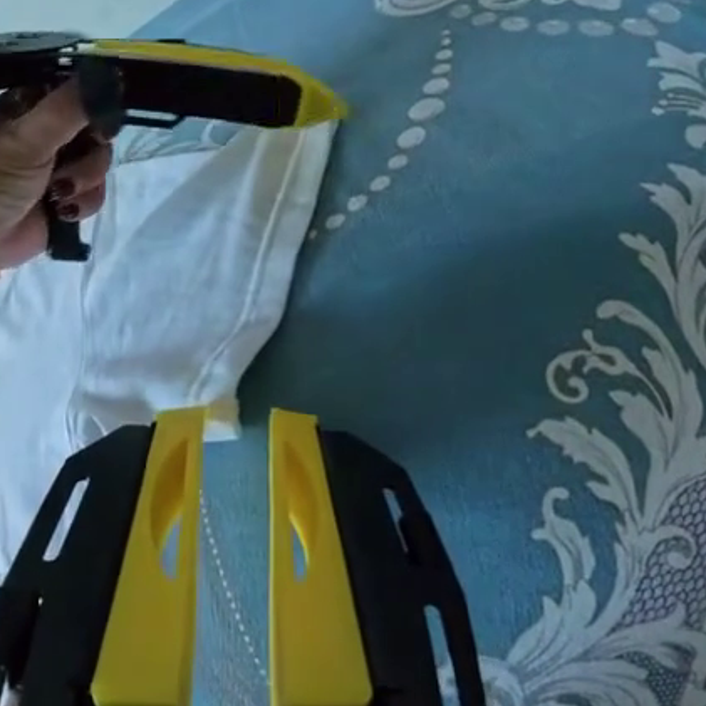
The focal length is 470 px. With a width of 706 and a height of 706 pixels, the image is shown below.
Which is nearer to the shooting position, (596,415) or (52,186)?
(596,415)

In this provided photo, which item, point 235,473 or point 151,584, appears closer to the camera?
point 151,584

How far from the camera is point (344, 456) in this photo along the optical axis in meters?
0.10

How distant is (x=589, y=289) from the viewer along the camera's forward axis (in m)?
0.17

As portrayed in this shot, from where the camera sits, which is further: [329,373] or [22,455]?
[22,455]

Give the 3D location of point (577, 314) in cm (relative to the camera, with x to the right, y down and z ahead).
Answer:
(8.2, -1.6, 16.5)

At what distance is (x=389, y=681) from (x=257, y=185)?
0.885 feet

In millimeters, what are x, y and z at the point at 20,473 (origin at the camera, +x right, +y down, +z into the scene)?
(-232, 81, 266)

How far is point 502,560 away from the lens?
0.14m

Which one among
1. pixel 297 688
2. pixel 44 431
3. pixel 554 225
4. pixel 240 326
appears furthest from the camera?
pixel 44 431

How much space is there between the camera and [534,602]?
0.427 feet

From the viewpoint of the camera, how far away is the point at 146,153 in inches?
14.46

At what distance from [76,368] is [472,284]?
0.837 feet

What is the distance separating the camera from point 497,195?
0.20 metres

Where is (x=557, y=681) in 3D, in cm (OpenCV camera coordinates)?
(6.9, 9.4, 11.6)

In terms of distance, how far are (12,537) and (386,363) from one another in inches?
10.81

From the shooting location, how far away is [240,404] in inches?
8.20

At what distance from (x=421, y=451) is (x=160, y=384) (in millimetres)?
143

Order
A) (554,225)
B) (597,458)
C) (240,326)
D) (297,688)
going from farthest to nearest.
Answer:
(240,326)
(554,225)
(597,458)
(297,688)

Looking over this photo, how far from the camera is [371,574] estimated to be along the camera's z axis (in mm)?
74

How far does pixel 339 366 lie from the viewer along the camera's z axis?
7.73 inches

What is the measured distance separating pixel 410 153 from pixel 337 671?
23.0 centimetres

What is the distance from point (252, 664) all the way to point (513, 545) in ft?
0.36
